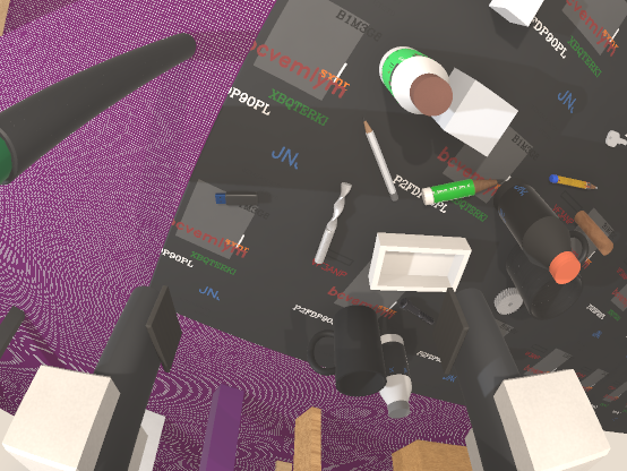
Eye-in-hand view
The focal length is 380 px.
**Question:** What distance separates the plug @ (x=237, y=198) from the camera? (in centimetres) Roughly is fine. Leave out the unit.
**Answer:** 41

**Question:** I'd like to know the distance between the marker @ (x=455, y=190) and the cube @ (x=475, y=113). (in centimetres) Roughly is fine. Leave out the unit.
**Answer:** 11

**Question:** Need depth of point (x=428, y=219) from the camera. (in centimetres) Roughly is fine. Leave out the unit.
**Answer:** 43

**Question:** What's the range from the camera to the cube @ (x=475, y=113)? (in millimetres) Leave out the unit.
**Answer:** 302

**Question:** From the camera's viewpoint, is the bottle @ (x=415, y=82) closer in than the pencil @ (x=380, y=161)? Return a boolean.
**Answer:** true

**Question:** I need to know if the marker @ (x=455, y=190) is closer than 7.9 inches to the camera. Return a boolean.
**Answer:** false

